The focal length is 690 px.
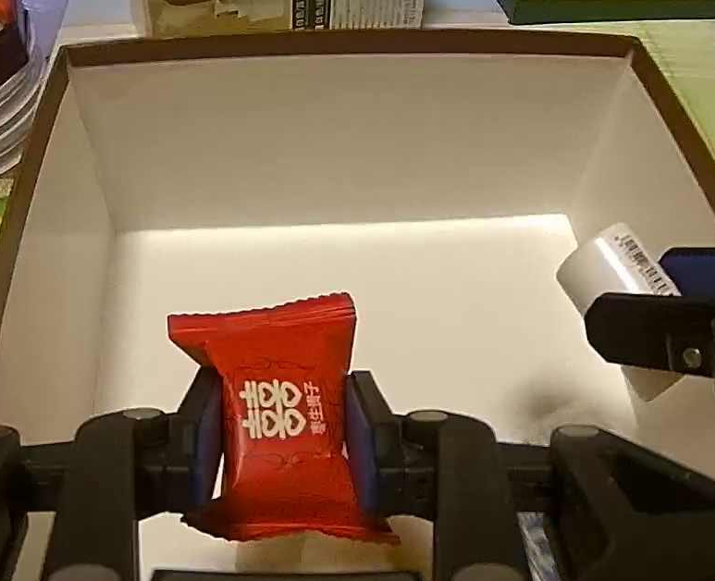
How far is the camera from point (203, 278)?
32.2cm

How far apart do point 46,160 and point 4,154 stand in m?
0.744

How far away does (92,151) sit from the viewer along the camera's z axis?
0.919ft

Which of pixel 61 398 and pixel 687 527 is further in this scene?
pixel 61 398

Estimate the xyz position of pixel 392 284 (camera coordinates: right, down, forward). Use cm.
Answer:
(1.7, -0.3, 32.9)

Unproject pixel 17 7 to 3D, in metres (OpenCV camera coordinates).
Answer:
(-0.480, -0.395, 0.830)

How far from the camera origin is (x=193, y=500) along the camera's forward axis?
0.105m

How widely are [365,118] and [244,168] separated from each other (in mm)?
60

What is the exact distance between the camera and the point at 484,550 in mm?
68

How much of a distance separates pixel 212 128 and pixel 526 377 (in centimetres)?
17.8

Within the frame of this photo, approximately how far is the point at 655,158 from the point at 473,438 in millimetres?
210

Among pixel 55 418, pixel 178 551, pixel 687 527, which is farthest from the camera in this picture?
pixel 178 551

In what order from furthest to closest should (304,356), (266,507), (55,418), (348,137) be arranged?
(348,137) > (55,418) > (304,356) > (266,507)

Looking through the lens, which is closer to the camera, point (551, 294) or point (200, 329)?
point (200, 329)

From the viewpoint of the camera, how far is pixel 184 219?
0.329 meters

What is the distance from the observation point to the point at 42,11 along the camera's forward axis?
1.180 metres

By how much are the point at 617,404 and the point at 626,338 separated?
0.152 m

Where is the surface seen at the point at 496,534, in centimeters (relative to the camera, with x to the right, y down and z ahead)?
(1.5, 2.7, 7.1)

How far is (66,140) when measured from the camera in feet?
0.802

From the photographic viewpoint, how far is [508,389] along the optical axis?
303mm

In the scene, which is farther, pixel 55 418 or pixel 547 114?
pixel 547 114

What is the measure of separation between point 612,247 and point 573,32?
0.131 m

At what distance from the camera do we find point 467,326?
1.049ft
